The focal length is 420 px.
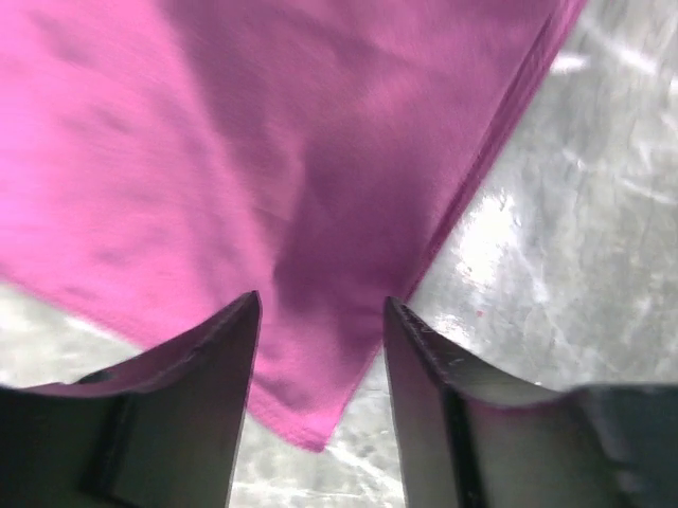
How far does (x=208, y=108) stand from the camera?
162 millimetres

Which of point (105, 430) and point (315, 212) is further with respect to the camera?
point (315, 212)

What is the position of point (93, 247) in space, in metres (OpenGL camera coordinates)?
(-0.110, 0.004, -0.185)

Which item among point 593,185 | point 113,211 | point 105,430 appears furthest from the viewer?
point 113,211

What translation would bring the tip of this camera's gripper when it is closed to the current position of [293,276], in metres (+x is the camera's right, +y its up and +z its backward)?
(-0.013, 0.009, -0.027)

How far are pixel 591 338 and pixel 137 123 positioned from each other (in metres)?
0.20

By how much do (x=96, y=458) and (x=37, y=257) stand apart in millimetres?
175

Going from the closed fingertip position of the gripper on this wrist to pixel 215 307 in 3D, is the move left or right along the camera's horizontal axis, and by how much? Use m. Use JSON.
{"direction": "left", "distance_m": 0.048}

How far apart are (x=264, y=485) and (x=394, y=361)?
0.448 ft

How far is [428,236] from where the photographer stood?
16.4cm

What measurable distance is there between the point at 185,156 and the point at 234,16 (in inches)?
2.20

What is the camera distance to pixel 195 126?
16.5 cm

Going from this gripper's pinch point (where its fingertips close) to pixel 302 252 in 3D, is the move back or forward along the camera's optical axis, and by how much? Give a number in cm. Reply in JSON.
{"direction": "forward", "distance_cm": 2.3}

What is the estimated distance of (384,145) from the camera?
0.516ft

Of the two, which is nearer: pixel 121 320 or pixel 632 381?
pixel 632 381

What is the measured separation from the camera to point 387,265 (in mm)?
169

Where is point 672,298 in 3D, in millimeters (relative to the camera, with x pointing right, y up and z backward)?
(129, -16, -158)

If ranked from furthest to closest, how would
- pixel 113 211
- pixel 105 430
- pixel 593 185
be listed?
pixel 113 211 → pixel 593 185 → pixel 105 430

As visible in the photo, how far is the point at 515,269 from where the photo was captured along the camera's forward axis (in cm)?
16.3

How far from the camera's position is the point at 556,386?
174mm

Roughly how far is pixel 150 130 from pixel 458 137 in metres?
0.12

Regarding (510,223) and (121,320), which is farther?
(121,320)

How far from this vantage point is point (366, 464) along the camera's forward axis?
0.20 m

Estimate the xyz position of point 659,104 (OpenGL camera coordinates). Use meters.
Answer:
(0.111, 0.053, -0.142)

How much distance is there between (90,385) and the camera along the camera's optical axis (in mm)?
68

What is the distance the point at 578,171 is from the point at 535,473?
0.457 ft

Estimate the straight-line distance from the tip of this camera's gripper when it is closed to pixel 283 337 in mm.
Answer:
43
